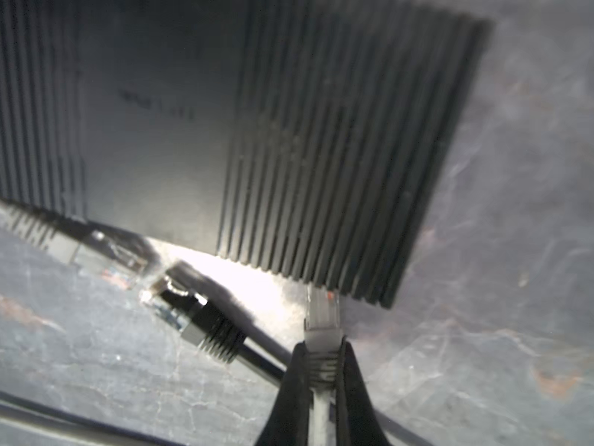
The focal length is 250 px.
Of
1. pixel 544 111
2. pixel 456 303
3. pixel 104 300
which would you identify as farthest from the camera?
pixel 104 300

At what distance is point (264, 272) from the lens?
10.2cm

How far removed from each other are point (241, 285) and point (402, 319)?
0.217 feet

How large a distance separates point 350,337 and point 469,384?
0.054m

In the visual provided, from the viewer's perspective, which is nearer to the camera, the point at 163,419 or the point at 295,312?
the point at 295,312

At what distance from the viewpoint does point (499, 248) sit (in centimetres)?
8.4

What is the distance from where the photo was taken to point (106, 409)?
0.142 metres

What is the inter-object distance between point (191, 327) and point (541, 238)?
132 millimetres

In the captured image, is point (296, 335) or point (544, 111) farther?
point (296, 335)

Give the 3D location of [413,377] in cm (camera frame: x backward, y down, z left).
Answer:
(-10.5, 6.2, -5.0)

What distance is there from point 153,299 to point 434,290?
4.29 inches

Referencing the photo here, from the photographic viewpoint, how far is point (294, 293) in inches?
4.04

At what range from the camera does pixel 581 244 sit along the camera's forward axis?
7.8cm

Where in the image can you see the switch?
(306,135)

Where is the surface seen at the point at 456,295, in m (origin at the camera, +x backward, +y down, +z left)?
(-0.091, 0.026, -0.061)

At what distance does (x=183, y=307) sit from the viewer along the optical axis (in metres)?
0.105

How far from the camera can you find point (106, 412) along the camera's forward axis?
5.61 inches

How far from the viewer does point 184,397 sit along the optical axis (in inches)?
5.13

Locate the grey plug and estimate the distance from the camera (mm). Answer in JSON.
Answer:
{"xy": [321, 316], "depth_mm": 95}
